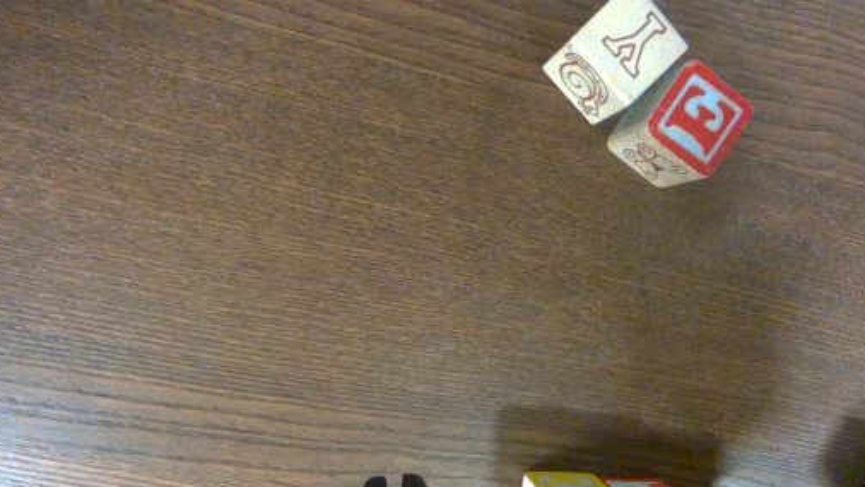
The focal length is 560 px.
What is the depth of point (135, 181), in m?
0.21
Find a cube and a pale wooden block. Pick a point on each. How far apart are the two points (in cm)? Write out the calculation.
Cube: pixel (677, 130), depth ≈ 19.0 cm
Pale wooden block: pixel (621, 52), depth ≈ 18.6 cm
Difference in the image plane ≈ 3.3 cm
Depth difference = 19.0 - 18.6 = 0.4 cm
Straight-line distance = √(difference in the image plane² + depth difference²) = √(3.3² + 0.4²) = 3.3 cm
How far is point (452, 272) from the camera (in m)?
0.22
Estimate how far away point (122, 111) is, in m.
0.20
